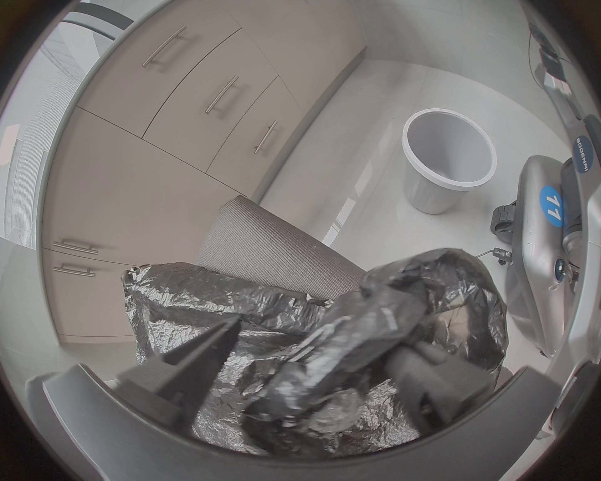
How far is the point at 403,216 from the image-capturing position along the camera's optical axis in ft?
1.590

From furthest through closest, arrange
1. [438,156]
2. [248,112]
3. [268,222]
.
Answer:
[248,112] → [438,156] → [268,222]

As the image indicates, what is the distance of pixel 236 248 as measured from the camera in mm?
161

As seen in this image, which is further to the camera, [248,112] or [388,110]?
[388,110]

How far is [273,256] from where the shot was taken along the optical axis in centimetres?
14.4

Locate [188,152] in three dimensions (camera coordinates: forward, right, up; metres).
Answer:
(0.379, -0.325, 0.260)

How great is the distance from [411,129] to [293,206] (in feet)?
1.653

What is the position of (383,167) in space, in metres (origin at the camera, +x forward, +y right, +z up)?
(0.543, 0.316, 0.281)

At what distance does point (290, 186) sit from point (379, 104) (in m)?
0.607

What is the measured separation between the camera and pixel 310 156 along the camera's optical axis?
2.284 feet

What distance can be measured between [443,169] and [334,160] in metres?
0.417

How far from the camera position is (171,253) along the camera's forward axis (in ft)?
1.576

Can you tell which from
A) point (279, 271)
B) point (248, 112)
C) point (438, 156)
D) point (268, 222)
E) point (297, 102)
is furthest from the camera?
point (297, 102)

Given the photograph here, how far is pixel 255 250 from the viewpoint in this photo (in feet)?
0.498

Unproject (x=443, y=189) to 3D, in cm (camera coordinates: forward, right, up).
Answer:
(27.1, 31.0, 11.3)

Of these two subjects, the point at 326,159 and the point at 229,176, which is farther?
the point at 326,159

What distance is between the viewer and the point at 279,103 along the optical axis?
19.79 inches

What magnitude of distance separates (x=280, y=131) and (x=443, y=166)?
0.612 meters

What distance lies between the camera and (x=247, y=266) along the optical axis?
152 mm

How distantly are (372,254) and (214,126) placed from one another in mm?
646

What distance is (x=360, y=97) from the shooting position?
2.105ft

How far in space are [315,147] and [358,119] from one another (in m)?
0.252
